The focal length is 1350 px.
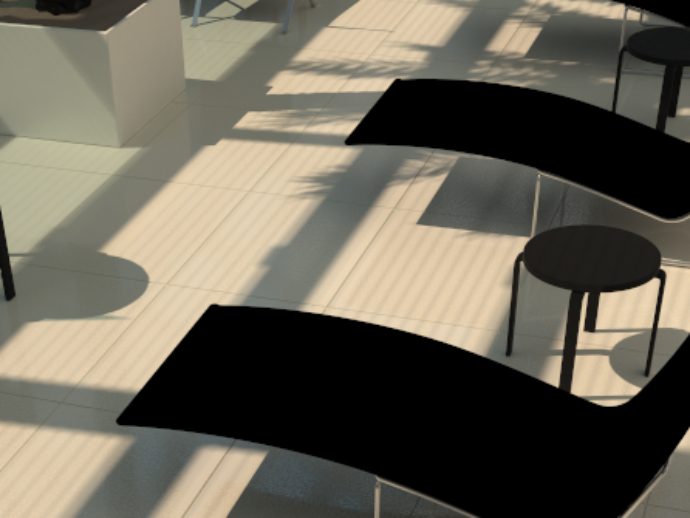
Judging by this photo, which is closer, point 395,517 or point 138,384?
point 395,517

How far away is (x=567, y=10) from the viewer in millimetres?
10404

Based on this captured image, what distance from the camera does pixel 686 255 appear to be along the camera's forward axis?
6.95 metres

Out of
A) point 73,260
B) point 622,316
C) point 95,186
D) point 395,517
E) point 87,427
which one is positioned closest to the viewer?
point 395,517

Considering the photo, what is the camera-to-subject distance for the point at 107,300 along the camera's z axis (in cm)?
659

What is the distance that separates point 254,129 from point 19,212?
1648 mm

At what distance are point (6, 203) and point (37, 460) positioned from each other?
2.56m

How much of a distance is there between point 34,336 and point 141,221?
4.15 feet

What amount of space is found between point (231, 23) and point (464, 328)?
4.62m

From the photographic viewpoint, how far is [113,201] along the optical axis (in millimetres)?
7614

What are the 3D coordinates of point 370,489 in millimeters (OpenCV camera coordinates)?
(104, 865, 5185)

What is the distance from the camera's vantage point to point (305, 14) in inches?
411

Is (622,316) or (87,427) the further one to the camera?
(622,316)

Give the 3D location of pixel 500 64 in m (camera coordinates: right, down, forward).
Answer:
(0.99, -1.20, 9.44)

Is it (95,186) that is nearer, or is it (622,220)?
(622,220)

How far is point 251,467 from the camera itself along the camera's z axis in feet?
17.4

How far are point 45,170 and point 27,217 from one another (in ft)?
2.01

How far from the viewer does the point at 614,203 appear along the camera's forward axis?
7.51m

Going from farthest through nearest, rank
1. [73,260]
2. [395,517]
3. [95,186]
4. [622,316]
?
[95,186] → [73,260] → [622,316] → [395,517]

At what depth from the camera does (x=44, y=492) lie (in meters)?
5.17

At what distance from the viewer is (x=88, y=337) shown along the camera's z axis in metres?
6.27

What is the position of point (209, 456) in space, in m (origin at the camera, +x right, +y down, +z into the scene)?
(-0.54, 0.77, 5.39)

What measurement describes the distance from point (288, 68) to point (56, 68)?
1.79 meters
